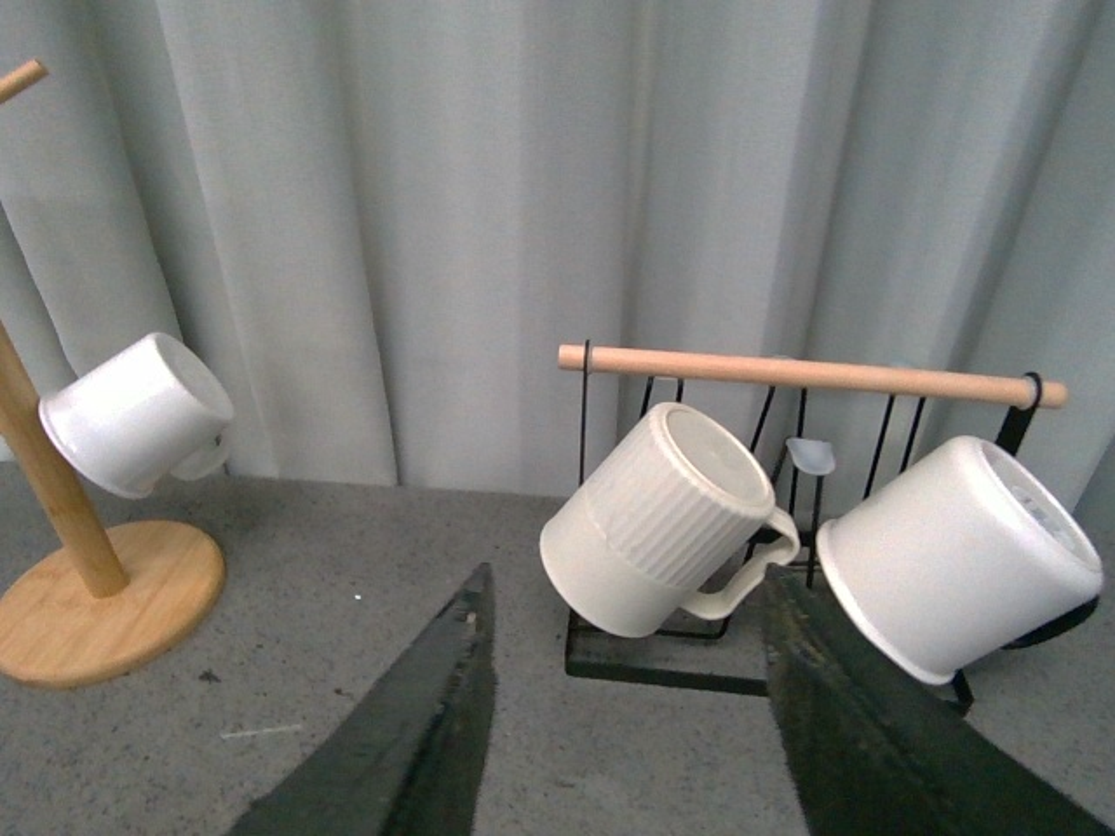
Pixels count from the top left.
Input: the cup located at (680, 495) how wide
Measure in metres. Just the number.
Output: 0.112
